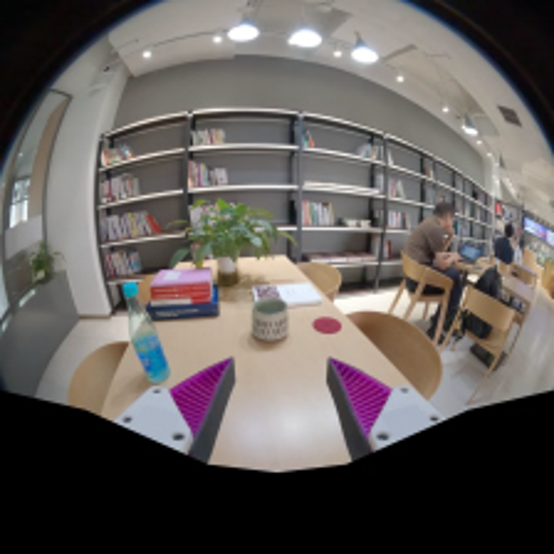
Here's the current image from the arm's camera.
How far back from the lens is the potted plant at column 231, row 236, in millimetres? 742 millimetres.
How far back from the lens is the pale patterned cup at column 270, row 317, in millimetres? 529 millimetres.
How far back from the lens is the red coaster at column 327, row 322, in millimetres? 645 millimetres.
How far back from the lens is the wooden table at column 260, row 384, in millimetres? 418 millimetres.
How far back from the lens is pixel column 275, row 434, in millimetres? 302 millimetres.
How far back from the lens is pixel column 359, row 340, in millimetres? 559 millimetres.
